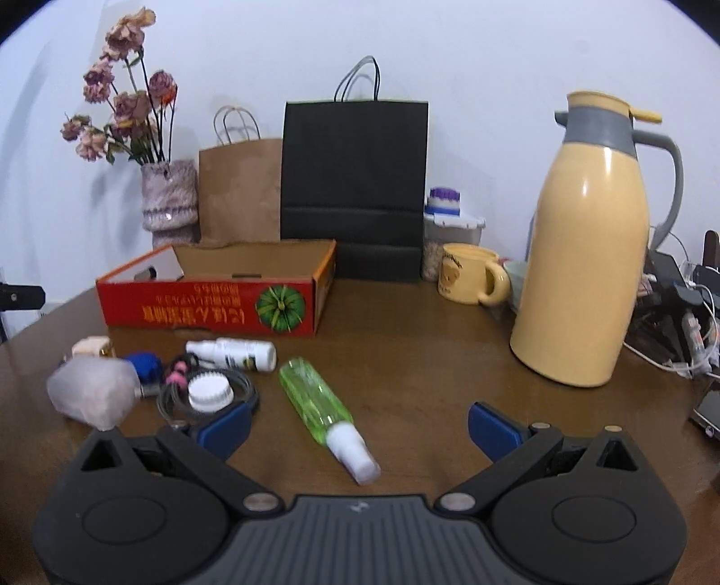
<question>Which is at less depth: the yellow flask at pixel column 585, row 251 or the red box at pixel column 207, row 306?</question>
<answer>the yellow flask</answer>
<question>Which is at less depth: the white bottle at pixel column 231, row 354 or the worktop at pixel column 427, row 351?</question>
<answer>the white bottle</answer>
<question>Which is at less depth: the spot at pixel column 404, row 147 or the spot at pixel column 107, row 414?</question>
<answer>the spot at pixel column 107, row 414</answer>
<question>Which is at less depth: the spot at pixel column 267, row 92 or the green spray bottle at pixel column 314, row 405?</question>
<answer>the green spray bottle at pixel column 314, row 405</answer>
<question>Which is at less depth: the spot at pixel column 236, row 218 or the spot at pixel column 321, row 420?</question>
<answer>the spot at pixel column 321, row 420</answer>
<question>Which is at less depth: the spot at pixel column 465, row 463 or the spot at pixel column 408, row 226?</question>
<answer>the spot at pixel column 465, row 463</answer>
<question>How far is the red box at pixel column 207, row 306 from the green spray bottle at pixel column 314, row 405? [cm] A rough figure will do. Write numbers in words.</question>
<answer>twenty-two centimetres</answer>
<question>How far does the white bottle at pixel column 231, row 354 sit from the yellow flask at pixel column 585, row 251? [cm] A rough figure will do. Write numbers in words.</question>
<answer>thirty-five centimetres</answer>
